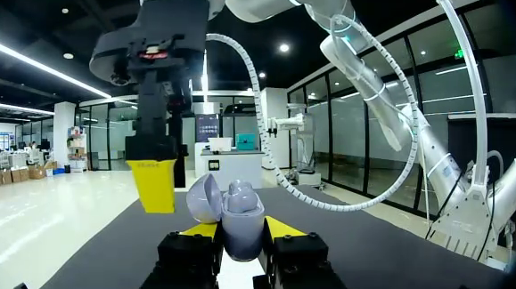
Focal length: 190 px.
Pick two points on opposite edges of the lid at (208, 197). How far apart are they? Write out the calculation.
Actual span ≈ 2.1 cm
Edges: (186, 197), (221, 197)
Span in the image = 221 - 186 = 35 px
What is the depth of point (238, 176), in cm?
258.9
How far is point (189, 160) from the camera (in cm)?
478.3
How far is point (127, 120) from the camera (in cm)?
455.4
